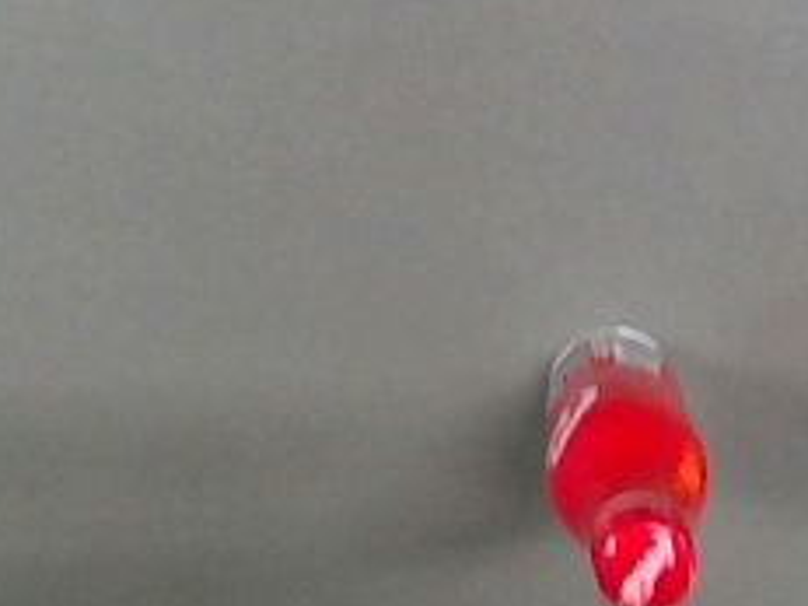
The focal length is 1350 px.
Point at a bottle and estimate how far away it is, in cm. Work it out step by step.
Pixel: (627, 464)
Opposite edges: (547, 471), (704, 471)
Size in pixels = 704 - 547 = 157 px
Real size ≈ 4.8 cm
Depth = focal length · real size / size in pixels = 1350 · 4.8 / 157 = 41.3 cm
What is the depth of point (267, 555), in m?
0.55
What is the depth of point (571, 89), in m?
0.53
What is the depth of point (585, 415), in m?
0.43
